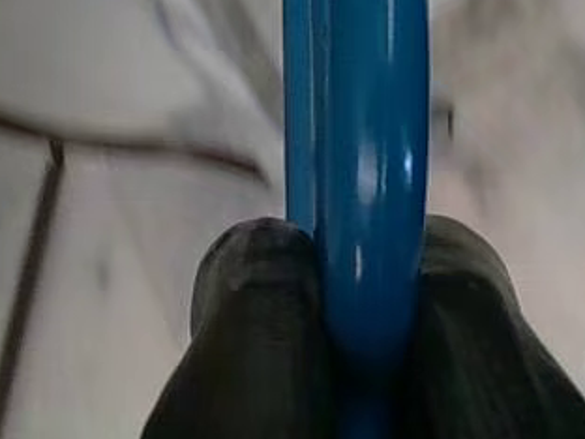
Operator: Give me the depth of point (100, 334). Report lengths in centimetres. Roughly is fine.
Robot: ~76 centimetres
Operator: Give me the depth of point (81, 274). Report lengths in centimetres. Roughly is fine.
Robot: ~78 centimetres
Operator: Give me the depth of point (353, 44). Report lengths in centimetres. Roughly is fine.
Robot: ~7 centimetres
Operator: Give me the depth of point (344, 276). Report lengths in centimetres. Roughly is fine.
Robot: ~7 centimetres
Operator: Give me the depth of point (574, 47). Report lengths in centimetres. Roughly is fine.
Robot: ~76 centimetres
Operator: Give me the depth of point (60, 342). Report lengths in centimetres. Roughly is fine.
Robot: ~76 centimetres
